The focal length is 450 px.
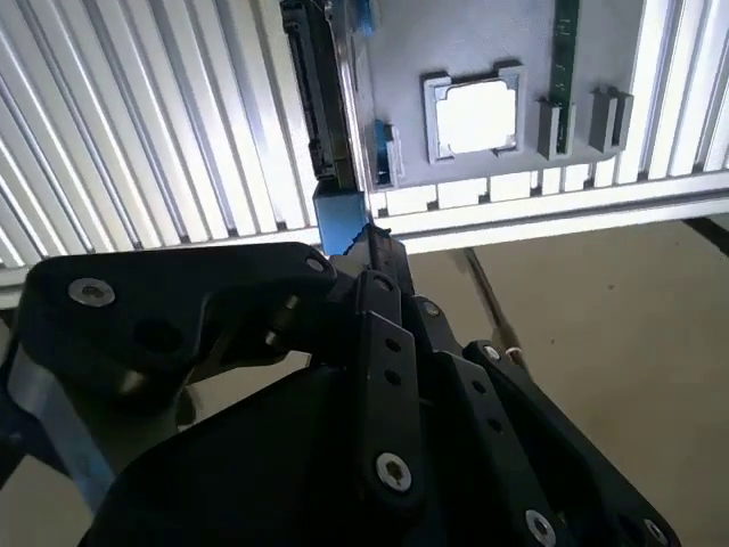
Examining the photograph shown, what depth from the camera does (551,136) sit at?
0.289 metres

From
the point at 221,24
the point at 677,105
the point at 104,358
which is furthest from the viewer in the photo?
the point at 677,105

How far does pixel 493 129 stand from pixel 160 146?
233mm

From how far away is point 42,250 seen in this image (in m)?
0.369

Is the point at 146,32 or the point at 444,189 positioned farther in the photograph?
the point at 444,189

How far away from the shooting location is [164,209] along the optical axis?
347 millimetres

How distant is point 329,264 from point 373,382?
0.040 metres

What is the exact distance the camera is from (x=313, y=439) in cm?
7.0

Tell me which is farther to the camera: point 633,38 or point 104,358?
point 633,38

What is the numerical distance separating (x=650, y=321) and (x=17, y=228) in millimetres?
1564

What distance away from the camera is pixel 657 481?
1.844m

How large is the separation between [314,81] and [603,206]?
28.7 cm

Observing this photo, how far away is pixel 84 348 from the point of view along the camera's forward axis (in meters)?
0.061

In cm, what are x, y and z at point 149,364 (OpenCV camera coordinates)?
(-3.1, 1.2, 6.3)

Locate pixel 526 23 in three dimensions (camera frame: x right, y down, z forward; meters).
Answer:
(0.100, -0.157, 0.275)

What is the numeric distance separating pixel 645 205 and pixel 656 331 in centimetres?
128.0

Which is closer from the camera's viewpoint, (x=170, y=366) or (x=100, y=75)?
(x=170, y=366)

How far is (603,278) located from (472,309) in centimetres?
38.6

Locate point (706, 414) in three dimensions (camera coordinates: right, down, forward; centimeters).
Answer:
(123.6, 49.5, 161.4)

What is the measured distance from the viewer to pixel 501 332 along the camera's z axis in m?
0.556

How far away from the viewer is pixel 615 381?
1.519m

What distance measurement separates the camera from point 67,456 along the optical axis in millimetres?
63

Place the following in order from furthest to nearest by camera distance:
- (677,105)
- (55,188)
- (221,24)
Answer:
(55,188), (677,105), (221,24)
